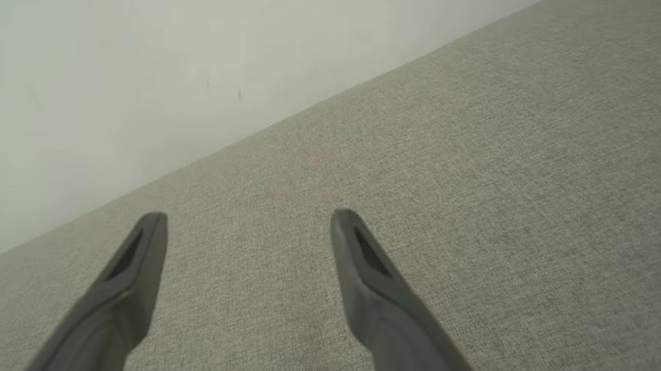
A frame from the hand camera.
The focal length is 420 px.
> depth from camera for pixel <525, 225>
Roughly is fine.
21 centimeters.
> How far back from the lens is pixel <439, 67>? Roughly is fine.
37 centimeters.
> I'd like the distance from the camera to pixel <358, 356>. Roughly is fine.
18 centimeters.
